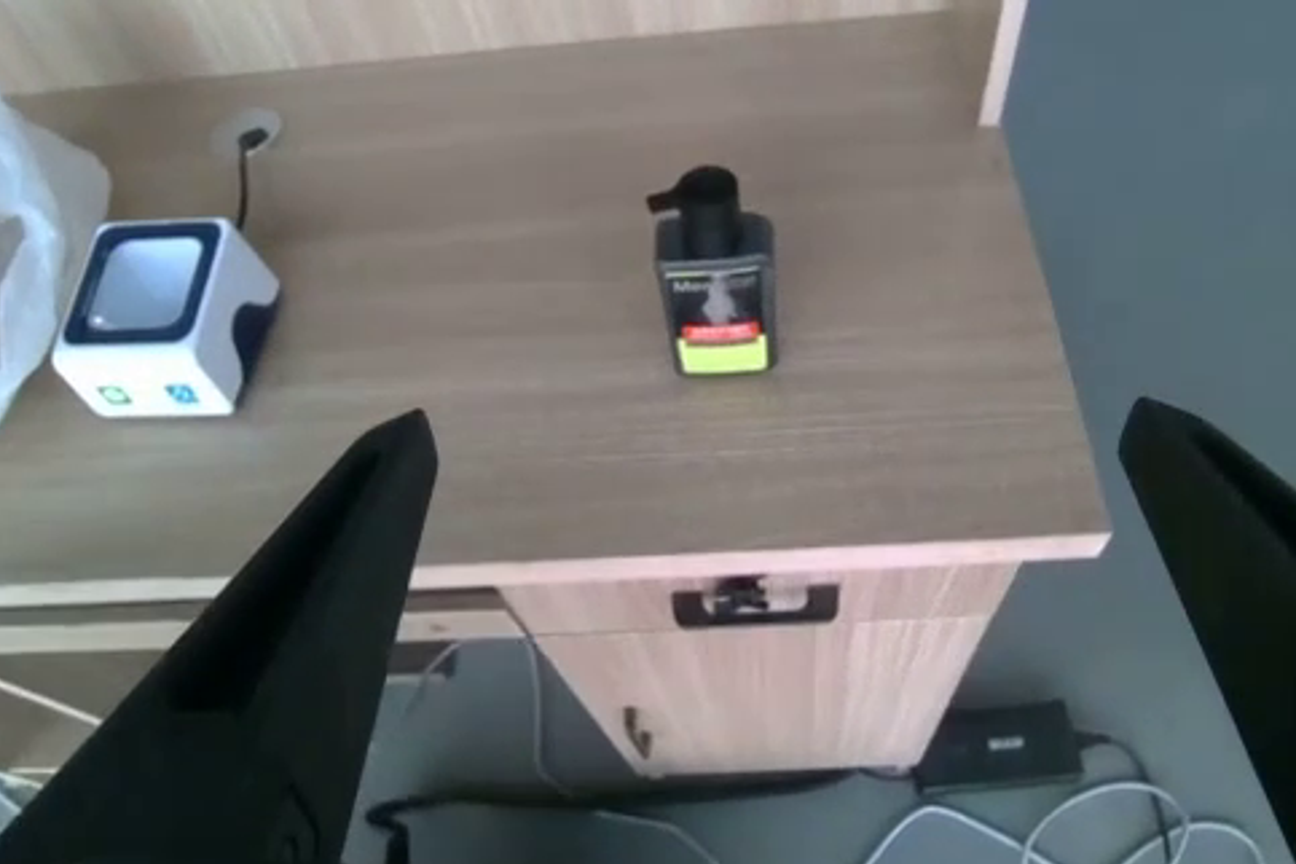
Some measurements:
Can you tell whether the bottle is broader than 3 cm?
Yep.
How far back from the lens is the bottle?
43.8 cm or so.
